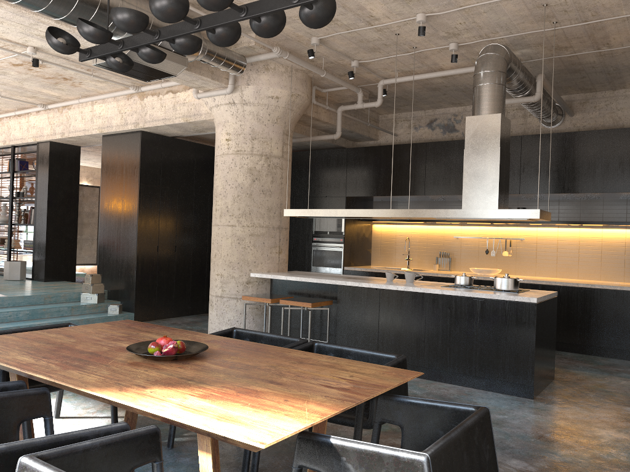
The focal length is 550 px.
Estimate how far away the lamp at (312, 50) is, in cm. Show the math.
Opposite edges: (316, 37), (309, 59)
Physical span ≈ 27.4 cm
Span in pixels = √((316 - 309)² + (59 - 37)²) = 23 px
Depth = focal length · physical span / span in pixels = 550 · 27.4 / 23 = 655.2 cm
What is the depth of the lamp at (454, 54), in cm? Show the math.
Opposite edges: (453, 42), (453, 62)
Physical span ≈ 24.1 cm
Span in pixels = 62 - 42 = 20 px
Depth = focal length · physical span / span in pixels = 550 · 24.1 / 20 = 662.8 cm
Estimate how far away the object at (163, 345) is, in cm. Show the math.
Opposite edges: (159, 345), (172, 339)
Physical span ≈ 8.0 cm
Span in pixels = √((172 - 159)² + (345 - 339)²) = 14 px
Depth = focal length · physical span / span in pixels = 550 · 8.0 / 14 = 314.3 cm
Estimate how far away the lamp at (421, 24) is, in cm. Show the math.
Opposite edges: (421, 13), (421, 36)
Physical span ≈ 24.2 cm
Span in pixels = 36 - 13 = 23 px
Depth = focal length · physical span / span in pixels = 550 · 24.2 / 23 = 578.7 cm
